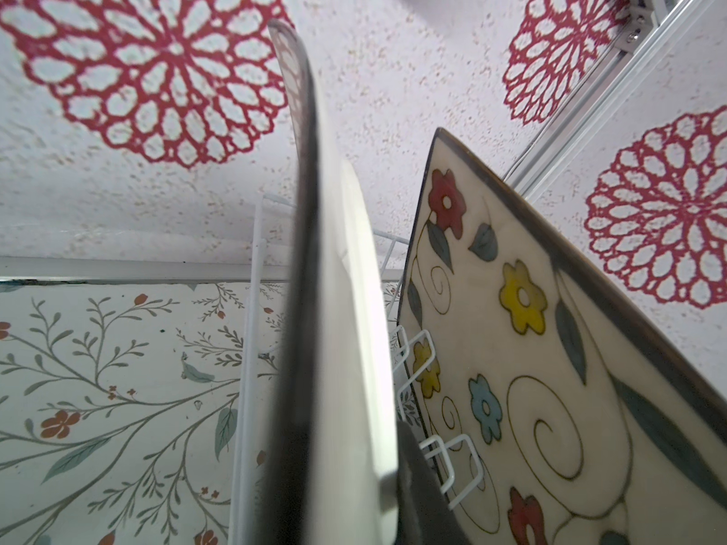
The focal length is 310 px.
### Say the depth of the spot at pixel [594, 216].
around 41.8 centimeters

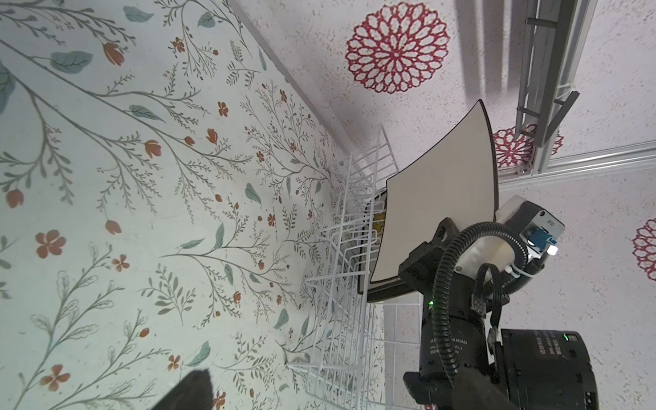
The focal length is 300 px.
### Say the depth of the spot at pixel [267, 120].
around 43.6 centimeters

